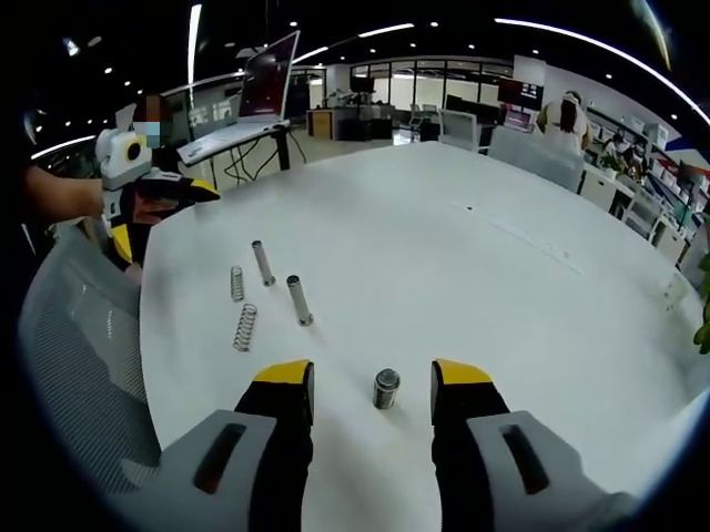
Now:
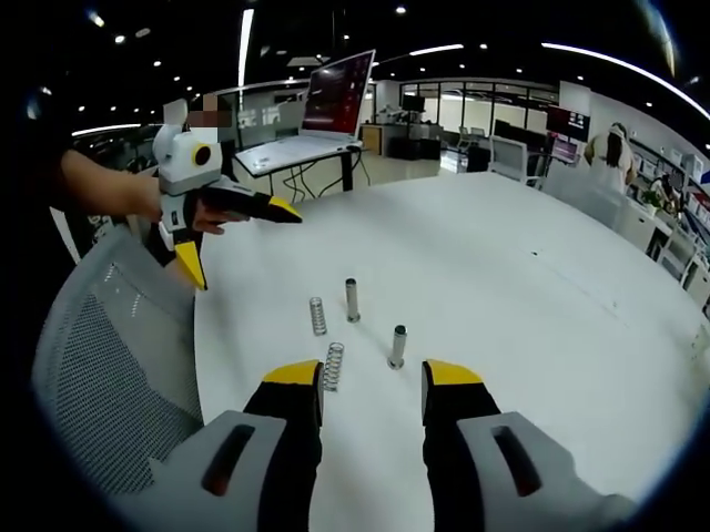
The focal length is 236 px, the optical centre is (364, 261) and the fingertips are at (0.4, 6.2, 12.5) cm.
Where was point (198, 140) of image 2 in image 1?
[130, 138]
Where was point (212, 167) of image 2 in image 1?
[142, 161]
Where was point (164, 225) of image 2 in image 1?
[105, 216]
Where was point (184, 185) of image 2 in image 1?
[121, 180]
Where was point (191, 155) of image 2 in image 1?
[124, 152]
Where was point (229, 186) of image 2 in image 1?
[158, 176]
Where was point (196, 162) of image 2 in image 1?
[129, 157]
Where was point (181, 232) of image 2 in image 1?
[117, 218]
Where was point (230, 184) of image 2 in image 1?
[159, 174]
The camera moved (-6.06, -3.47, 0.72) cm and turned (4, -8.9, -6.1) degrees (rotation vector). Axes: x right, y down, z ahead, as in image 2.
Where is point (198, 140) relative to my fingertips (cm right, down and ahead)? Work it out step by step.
Same point in image 1: (130, 138)
Lens distortion: too large to triangulate
Depth ≈ 17.8 cm
Right of the camera ≈ -17.7 cm
Down from the camera ≈ -12.9 cm
From the fingertips = (right, down, depth) - fingertips = (-17.7, -12.9, 17.8) - (0.4, 6.2, 12.5) = (-18.1, -19.1, 5.3) cm
Between the fingers? no
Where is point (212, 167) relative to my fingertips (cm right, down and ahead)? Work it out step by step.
Same point in image 1: (142, 161)
Lens distortion: too large to triangulate
Depth ≈ 21.5 cm
Right of the camera ≈ -17.6 cm
Down from the camera ≈ -10.9 cm
From the fingertips = (right, down, depth) - fingertips = (-17.6, -10.9, 21.5) - (0.4, 6.2, 12.5) = (-18.0, -17.1, 9.0) cm
Between the fingers? no
